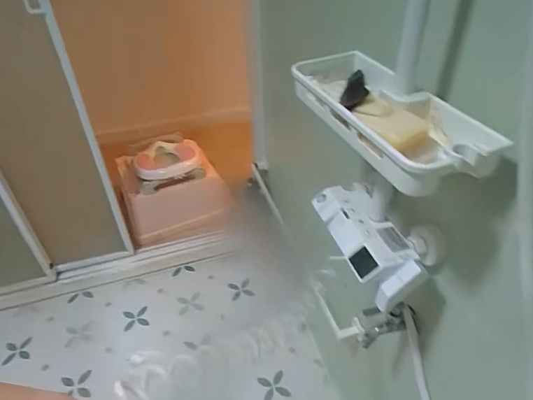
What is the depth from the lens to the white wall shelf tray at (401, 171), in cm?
47.4
